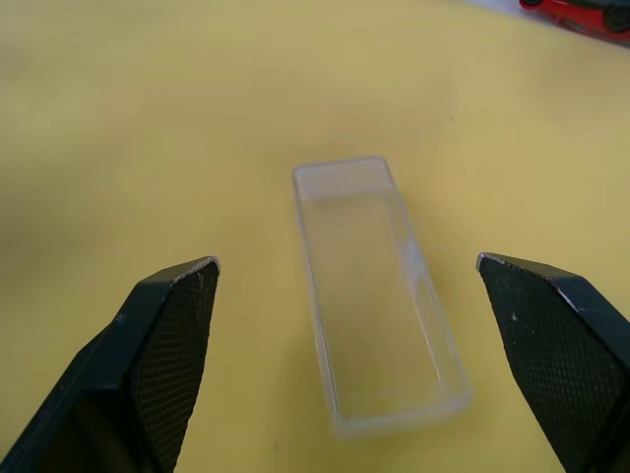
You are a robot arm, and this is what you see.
distance camera the surface at x=358, y=308
Answer: 13.5 centimeters
What's the depth of the surface at x=387, y=322 in this frame?
Answer: 13.2 centimeters
If you stretched a string from the surface at x=358, y=308 straight to the surface at x=387, y=322, how long would it be?
Answer: 1.1 centimeters
So how far away from us is the surface at x=363, y=246 in this picture?
Answer: 15.0 centimeters
camera distance: the surface at x=270, y=370 less than the surface at x=384, y=266? (yes/no)
Answer: yes
Compute the norm of the vector from the surface at x=187, y=337 to the surface at x=270, y=370.
Answer: 4.8 centimeters
Determine whether the surface at x=576, y=305 is located at a distance greater than 10 centimeters from the camera. (yes/no)
Answer: no
If I drew a straight line from the surface at x=384, y=266 to the surface at x=576, y=305, how long would it be?
Answer: 8.1 centimeters
